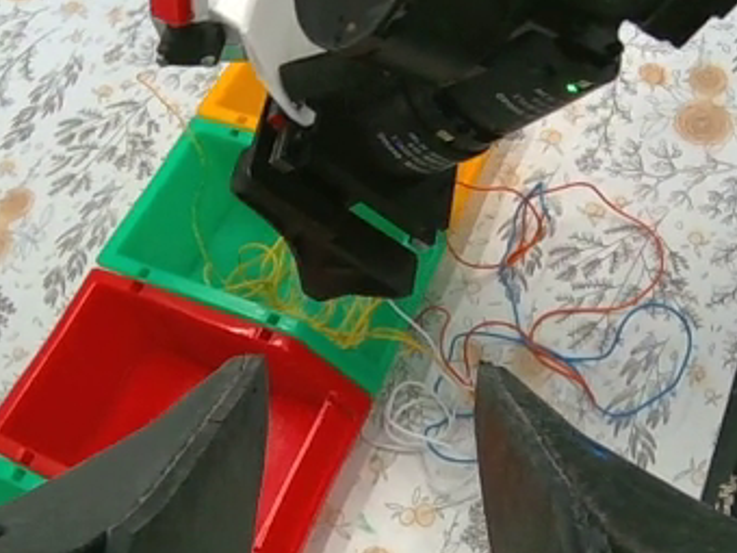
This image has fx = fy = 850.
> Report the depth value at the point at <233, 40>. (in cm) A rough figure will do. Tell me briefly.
Approximately 33 centimeters.
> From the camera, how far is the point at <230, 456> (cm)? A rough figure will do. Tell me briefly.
That's 12 centimeters.
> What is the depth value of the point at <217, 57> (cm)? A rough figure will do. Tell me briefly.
Roughly 34 centimeters from the viewpoint.
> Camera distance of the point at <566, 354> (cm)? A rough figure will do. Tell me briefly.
It's 52 centimeters away.
